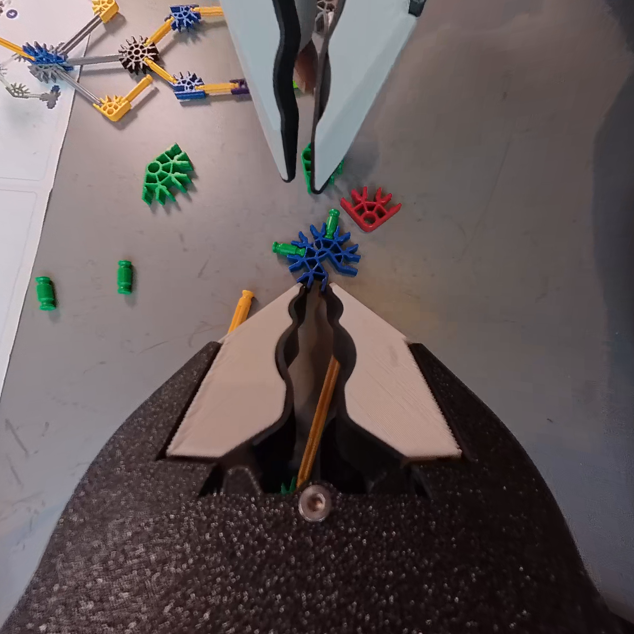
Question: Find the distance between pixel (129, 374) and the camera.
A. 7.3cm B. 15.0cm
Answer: B

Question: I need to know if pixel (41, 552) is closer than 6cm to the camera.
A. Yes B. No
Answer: B

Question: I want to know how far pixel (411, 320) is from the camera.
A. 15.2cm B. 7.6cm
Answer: A

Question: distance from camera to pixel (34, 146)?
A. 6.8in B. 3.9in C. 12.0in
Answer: A

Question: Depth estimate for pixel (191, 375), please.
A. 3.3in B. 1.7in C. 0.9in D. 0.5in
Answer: A

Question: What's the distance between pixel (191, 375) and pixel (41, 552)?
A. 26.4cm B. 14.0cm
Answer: B

